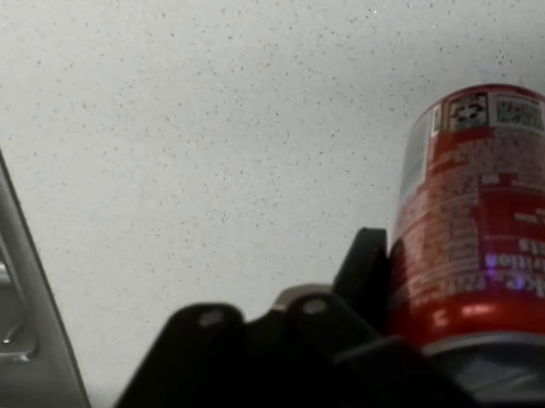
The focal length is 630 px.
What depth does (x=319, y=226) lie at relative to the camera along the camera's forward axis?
22.43 inches

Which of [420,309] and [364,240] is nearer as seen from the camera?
[420,309]

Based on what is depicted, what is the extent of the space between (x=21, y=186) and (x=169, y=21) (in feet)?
0.81

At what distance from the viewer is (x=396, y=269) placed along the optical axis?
0.14 meters

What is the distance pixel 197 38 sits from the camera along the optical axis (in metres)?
0.53

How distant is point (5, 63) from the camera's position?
60.4 centimetres

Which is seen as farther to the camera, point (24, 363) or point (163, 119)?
point (24, 363)

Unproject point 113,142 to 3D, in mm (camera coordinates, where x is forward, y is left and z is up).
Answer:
(602, 141, 56)

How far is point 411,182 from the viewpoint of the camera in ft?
0.53

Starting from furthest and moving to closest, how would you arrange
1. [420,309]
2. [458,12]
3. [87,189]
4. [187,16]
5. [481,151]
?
[87,189] > [187,16] > [458,12] > [481,151] > [420,309]

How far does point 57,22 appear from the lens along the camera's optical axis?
0.56 metres

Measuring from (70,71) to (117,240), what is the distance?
0.17m

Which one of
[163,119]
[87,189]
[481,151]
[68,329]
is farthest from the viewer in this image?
[68,329]

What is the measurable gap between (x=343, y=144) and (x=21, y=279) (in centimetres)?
40.2

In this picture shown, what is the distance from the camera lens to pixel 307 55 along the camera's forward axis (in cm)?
49.9

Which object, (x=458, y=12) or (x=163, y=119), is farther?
(x=163, y=119)

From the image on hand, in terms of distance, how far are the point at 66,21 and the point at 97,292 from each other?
0.926 ft

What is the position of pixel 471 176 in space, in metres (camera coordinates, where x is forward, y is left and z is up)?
(0.144, -0.047, 0.007)

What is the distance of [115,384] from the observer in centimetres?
75.7

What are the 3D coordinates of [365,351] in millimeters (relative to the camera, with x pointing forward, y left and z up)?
(100, -15, -24)

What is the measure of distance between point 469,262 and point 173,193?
0.50 metres

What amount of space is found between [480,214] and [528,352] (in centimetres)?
3.4

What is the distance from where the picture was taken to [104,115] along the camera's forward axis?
0.59 metres
